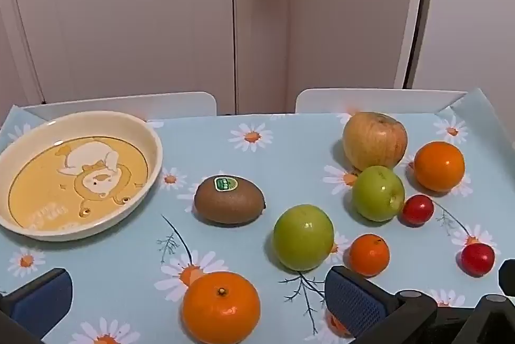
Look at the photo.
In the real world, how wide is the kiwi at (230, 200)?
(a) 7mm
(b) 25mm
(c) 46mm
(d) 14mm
(c)
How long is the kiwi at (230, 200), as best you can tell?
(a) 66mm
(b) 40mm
(a)
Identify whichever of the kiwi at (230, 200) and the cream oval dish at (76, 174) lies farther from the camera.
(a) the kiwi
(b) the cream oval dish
(b)
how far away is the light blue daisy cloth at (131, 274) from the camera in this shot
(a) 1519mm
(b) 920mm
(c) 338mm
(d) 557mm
(c)
